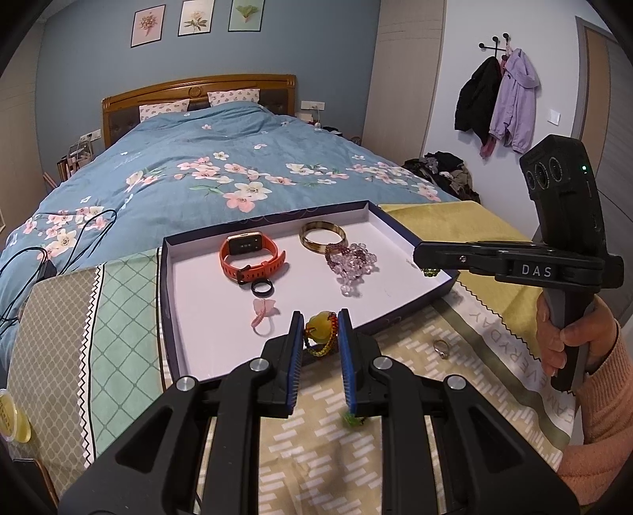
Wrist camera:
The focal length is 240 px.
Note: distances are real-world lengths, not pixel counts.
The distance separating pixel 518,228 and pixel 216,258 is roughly 174.8 centimeters.
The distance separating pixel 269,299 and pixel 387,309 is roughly 11.9 centimeters.
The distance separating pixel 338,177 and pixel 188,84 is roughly 179.1 centimeters.
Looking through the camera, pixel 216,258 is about 27.3 centimeters away.
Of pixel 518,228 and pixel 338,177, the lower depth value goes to pixel 338,177.
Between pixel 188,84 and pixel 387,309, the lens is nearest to pixel 387,309.
